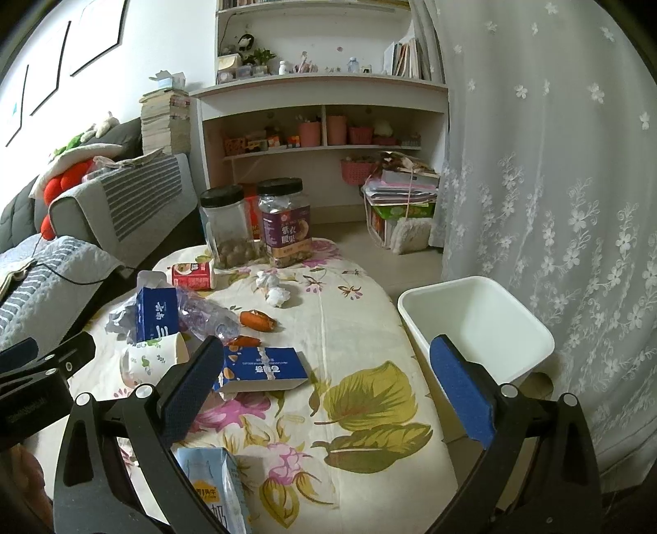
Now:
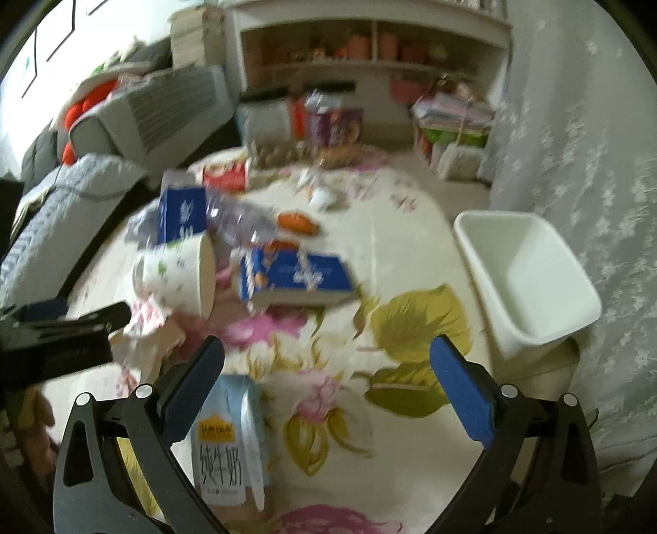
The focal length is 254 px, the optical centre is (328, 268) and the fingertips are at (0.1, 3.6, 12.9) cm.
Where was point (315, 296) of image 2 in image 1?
[276, 384]
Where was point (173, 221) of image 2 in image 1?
[150, 318]
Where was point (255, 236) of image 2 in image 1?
[221, 334]
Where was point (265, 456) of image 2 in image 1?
[246, 511]
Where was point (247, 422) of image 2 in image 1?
[228, 484]
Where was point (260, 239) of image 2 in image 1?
[226, 336]
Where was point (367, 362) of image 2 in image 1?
[324, 434]
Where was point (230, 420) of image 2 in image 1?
[213, 484]
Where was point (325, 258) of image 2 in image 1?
[283, 349]
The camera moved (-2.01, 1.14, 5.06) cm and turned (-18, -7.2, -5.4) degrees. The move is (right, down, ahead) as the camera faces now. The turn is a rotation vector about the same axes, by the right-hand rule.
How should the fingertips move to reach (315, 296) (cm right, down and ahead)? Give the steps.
Same point in image 1: (276, 384)
Lens distortion: too large to triangulate
Estimated depth ~ 23.3 cm
Right of the camera = (x - centre x) * depth / focal length = (315 - 328) * 23.3 / 254 = -1.2 cm
Down from the camera = (y - centre y) * depth / focal length = (296 - 268) * 23.3 / 254 = 2.6 cm
Offset = (right, down, depth) - fingertips = (-1.2, 2.6, 23.3) - (0.1, 3.6, 12.9) = (-1.3, -1.0, 10.4) cm
If I closed now, would that point be between the fingertips? no
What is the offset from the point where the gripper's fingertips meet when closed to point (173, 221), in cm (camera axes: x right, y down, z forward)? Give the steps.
Same point in image 1: (150, 318)
Lens distortion: too large to triangulate
Estimated depth ~ 26.6 cm
Right of the camera ~ -19.1 cm
Down from the camera ~ -5.8 cm
Offset = (right, down, depth) - fingertips = (-19.1, -5.8, 26.6) - (0.1, 3.6, 12.9) = (-19.2, -9.4, 13.7) cm
If I closed now, would that point be between the fingertips? no
